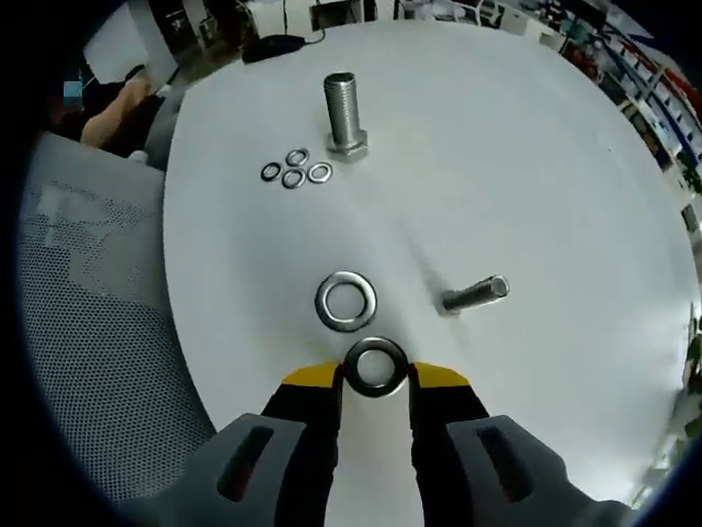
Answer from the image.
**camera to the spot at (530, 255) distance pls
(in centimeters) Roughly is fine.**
The spot at (530, 255) sits about 14 cm away.

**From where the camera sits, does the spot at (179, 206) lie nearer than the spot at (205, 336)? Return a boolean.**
False

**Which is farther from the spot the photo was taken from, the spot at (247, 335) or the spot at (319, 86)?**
the spot at (319, 86)

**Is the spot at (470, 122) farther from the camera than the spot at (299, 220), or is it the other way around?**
Probably the spot at (470, 122).

